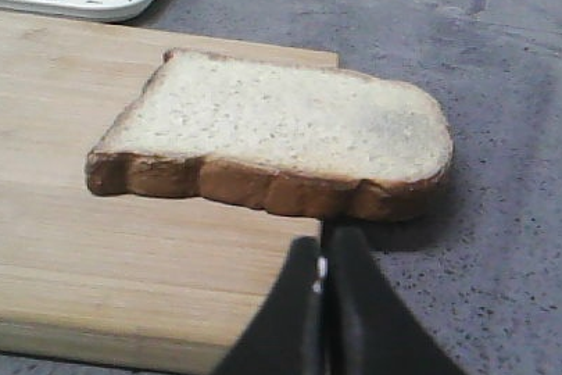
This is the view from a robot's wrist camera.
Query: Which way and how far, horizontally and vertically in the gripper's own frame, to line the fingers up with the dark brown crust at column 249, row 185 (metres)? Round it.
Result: Left: 0.03 metres, down: 0.05 metres.
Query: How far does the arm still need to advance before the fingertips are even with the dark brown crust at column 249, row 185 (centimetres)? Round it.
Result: About 13 centimetres.
